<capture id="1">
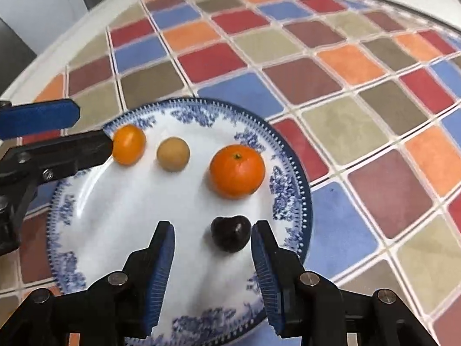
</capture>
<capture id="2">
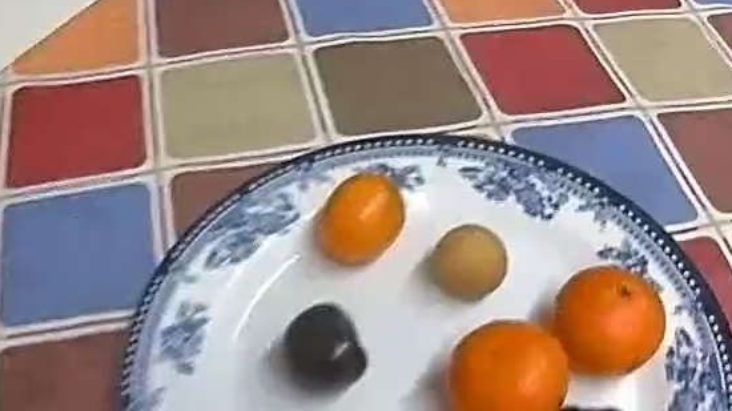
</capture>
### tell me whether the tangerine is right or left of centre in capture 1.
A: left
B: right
A

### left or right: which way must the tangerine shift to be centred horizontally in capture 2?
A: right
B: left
B

